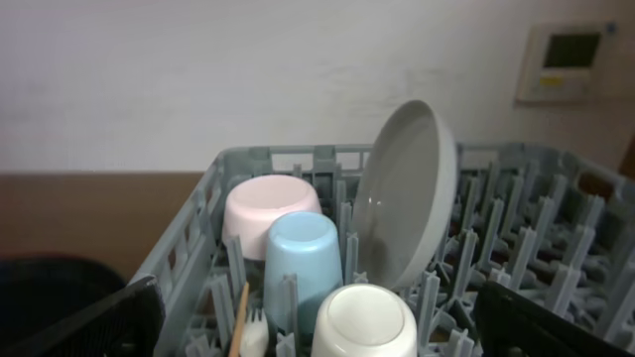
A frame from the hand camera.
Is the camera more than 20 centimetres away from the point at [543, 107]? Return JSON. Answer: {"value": true}
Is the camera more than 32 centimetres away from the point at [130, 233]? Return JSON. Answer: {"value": true}
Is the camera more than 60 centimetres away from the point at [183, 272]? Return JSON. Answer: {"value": false}
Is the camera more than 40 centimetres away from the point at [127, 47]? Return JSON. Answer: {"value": true}
